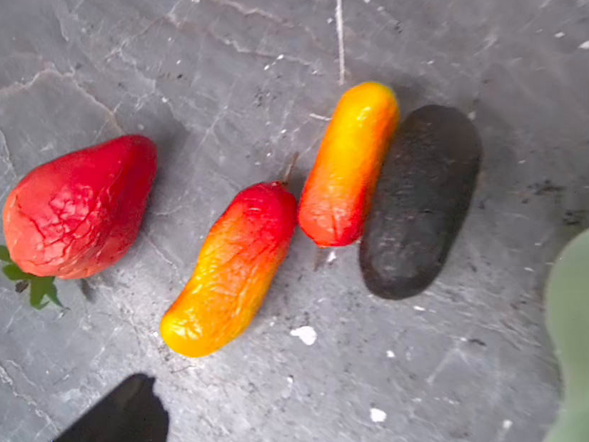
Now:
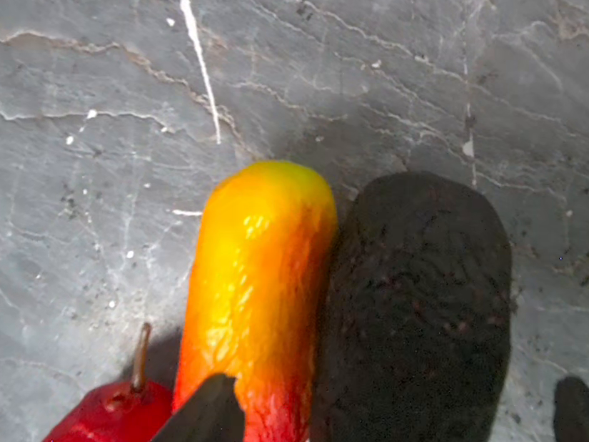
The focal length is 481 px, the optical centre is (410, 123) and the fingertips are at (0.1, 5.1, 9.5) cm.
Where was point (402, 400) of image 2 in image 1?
[418, 188]
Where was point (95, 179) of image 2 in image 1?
[274, 89]
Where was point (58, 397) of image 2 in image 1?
[229, 196]
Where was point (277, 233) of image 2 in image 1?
[373, 114]
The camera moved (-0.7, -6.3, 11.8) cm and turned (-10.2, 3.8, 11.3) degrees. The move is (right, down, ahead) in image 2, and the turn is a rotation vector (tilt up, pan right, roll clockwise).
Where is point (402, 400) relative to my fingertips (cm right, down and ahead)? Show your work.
Same point in image 1: (418, 188)
Lens distortion: small
Without the rotation = (418, 188) rotated by (10.2, -3.8, -11.3) degrees = (390, 103)
Disparity in y = 103 - 400 = -297 px
Pixels from centre = 103 - 123 = -20 px
Depth = (focal length × move down - pixels from centre × move ahead) / disparity = (481 × (-6.3) - (-20) × 11.8) / (-297) = (-3030.3 - (-236)) / (-297) = -2794.3 / (-297) = 9.4 cm
Right of the camera ≈ -0.2 cm
Down from the camera ≈ 5.1 cm
From the fingertips = (right, down, depth) - fingertips = (-0.2, 5.1, 9.4) - (0.1, 5.1, 9.5) = (-0.3, 0.0, -0.1) cm
If I closed now, would that point be between the fingertips? yes
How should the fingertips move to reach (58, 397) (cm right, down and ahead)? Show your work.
Same point in image 1: (229, 196)
Lens distortion: small
Without the rotation = (229, 196) rotated by (10.2, -3.8, -11.3) degrees = (205, 149)
Disparity in y = 149 - 397 = -248 px
Pixels from centre = 149 - 123 = 26 px
Depth = (focal length × move down - pixels from centre × move ahead) / disparity = (481 × (-6.3) - 26 × 11.8) / (-248) = (-3030.3 - 306.8) / (-248) = -3337.1 / (-248) = 13.5 cm
Right of the camera ≈ -9.9 cm
Down from the camera ≈ 7.2 cm
From the fingertips = (right, down, depth) - fingertips = (-9.9, 7.2, 13.5) - (0.1, 5.1, 9.5) = (-10.0, 2.1, 4.0) cm
If I closed now, would that point be between the fingertips? no
